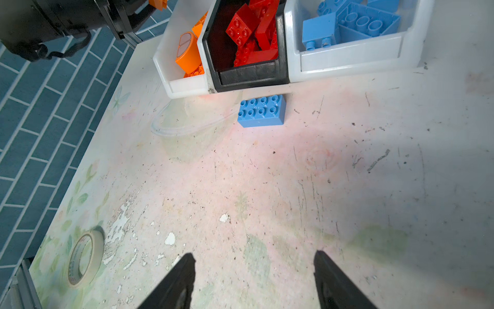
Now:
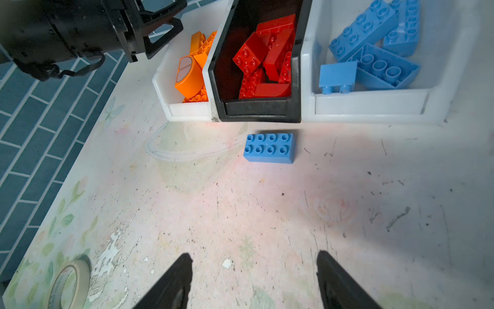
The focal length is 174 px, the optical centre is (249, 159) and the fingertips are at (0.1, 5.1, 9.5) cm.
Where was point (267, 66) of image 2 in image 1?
[259, 35]
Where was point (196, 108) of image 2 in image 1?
[194, 81]
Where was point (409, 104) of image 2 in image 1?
[387, 50]
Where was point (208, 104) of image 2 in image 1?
[204, 76]
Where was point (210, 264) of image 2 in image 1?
[209, 220]
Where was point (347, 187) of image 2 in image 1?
[333, 139]
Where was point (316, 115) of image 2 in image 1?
[302, 72]
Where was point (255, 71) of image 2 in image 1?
[247, 42]
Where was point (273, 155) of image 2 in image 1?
[264, 116]
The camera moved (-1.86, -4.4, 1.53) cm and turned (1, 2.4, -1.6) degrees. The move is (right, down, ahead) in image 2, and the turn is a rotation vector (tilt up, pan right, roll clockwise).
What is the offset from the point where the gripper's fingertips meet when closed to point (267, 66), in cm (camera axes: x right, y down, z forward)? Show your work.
Match in image 1: (259, 35)
Lens distortion: small, but non-square pixels can throw off triangulation
Depth by eye ≈ 25.6 cm
Right of the camera ≈ 2.8 cm
Down from the camera ≈ -12.9 cm
From the fingertips = (right, down, depth) - fingertips = (2.8, -12.9, 25.6) - (0.1, 5.1, 9.5) = (2.7, -18.0, 16.1) cm
Between the fingers? no
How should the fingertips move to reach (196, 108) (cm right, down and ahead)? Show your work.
Match in image 1: (194, 81)
Lens distortion: small, but non-square pixels can throw off triangulation
Depth by eye ≈ 27.8 cm
Right of the camera ≈ -8.4 cm
Down from the camera ≈ -7.8 cm
From the fingertips = (right, down, depth) - fingertips = (-8.4, -7.8, 27.8) - (0.1, 5.1, 9.5) = (-8.5, -12.9, 18.3) cm
Between the fingers? no
